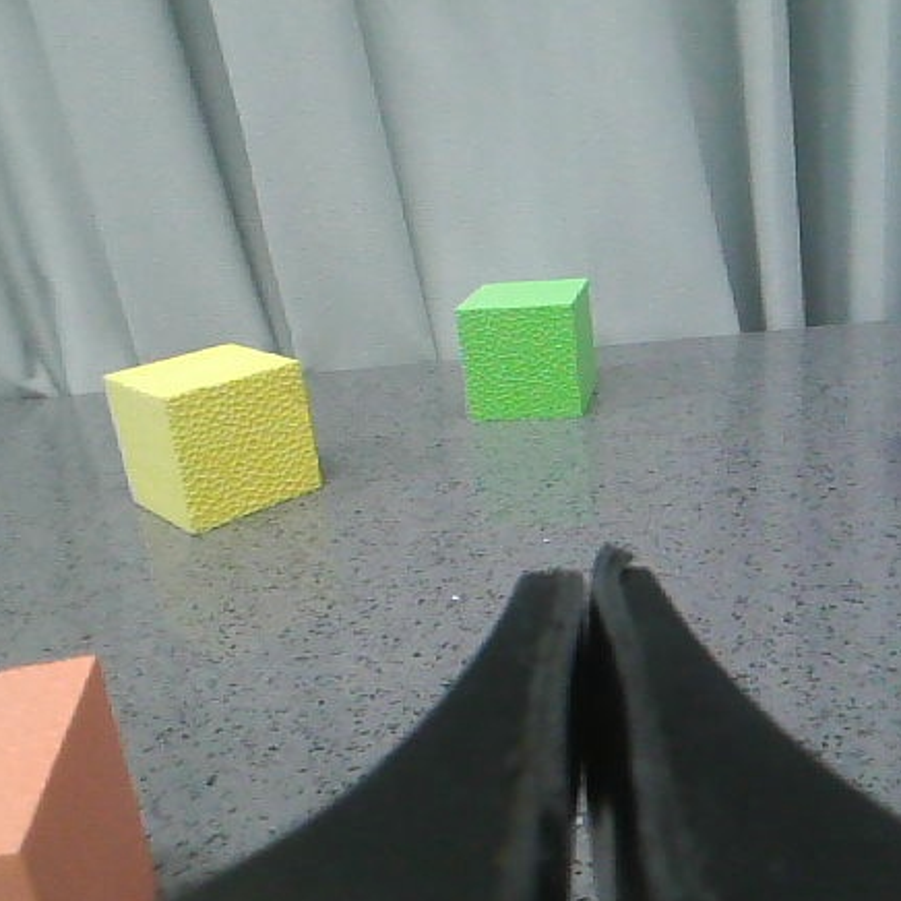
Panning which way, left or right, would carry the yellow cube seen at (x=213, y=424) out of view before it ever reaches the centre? right
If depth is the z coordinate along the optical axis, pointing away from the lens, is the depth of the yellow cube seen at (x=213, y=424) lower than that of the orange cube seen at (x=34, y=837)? no
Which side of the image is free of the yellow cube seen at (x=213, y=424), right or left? right
